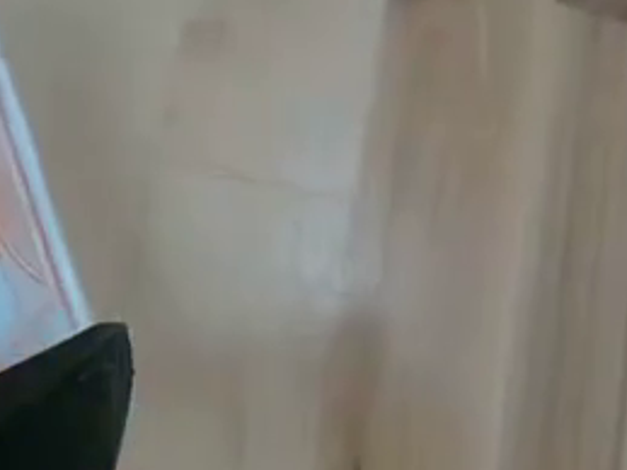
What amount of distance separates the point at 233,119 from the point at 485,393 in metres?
0.09

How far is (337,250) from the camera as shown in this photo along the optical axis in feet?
0.58

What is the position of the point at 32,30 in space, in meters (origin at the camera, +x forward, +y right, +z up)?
(0.164, -0.058, 0.042)

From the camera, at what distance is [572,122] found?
0.19 metres

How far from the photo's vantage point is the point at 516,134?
0.19 meters

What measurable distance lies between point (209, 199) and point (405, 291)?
0.05 meters

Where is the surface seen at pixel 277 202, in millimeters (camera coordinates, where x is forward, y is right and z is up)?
(174, -8, 7)

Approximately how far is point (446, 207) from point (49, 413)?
0.389ft

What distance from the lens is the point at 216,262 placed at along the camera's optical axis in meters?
0.17

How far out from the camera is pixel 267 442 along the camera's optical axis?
0.17 meters

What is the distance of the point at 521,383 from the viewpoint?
7.32 inches

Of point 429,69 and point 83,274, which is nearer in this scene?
point 83,274

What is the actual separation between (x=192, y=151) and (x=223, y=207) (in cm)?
1.4

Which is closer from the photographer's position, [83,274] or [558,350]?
[83,274]

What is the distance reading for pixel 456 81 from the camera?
0.19 m

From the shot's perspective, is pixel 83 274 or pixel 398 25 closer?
pixel 83 274

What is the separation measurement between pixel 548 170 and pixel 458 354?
5.1 centimetres

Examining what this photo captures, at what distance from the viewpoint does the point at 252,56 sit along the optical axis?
6.90 inches

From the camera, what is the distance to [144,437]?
6.45 inches

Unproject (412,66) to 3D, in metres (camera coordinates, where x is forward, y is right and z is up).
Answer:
(0.185, 0.024, 0.040)
